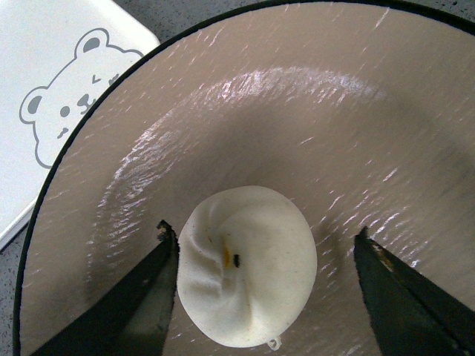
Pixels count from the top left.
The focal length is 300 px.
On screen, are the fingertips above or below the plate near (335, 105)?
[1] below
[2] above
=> [1] below
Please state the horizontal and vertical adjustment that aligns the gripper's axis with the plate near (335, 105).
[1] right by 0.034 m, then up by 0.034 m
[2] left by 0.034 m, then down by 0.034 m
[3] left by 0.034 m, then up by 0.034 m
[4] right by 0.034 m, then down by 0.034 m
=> [1] right by 0.034 m, then up by 0.034 m
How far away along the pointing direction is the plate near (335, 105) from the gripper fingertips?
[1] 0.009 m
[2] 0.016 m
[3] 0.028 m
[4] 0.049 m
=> [4] 0.049 m
